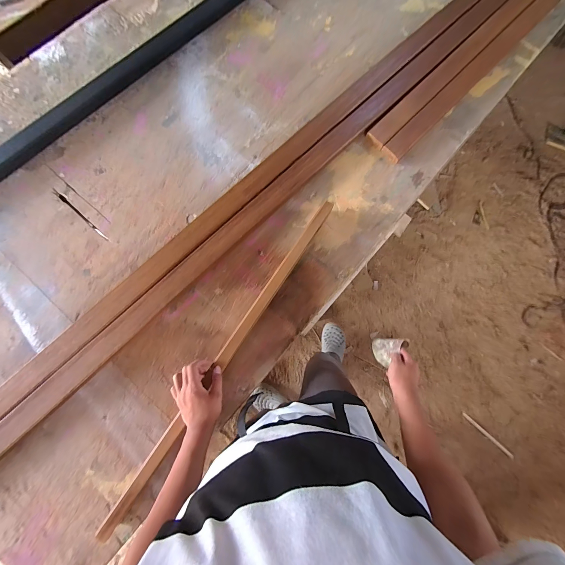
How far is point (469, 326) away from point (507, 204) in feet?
2.530

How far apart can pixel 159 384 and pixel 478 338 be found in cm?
155.0

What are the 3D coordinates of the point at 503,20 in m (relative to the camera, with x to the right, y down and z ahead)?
(0.729, -0.862, 0.922)

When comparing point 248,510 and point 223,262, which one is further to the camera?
point 223,262

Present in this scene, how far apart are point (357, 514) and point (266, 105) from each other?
0.989m

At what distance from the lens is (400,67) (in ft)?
2.933

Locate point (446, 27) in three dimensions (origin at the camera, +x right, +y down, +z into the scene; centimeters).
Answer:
(54.4, -84.5, 92.9)

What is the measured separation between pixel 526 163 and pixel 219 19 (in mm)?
1818

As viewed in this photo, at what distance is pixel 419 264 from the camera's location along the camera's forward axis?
5.085ft

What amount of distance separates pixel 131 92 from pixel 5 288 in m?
0.659

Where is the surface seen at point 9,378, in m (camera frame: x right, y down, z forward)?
(-0.645, 0.226, 0.662)

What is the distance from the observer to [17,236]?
2.445ft

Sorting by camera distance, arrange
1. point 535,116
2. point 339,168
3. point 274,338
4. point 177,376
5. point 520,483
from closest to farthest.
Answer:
point 177,376, point 274,338, point 339,168, point 520,483, point 535,116

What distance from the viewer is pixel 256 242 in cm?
78.1

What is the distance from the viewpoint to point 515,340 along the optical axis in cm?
148.0

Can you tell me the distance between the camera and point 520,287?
1.514m

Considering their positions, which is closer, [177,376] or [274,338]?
[177,376]

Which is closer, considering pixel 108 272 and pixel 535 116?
pixel 108 272

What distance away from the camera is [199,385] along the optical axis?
610mm

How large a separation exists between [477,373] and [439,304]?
0.392 m

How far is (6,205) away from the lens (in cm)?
76.8

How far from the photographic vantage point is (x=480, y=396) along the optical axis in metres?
1.428

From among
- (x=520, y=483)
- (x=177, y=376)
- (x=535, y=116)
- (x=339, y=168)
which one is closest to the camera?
(x=177, y=376)
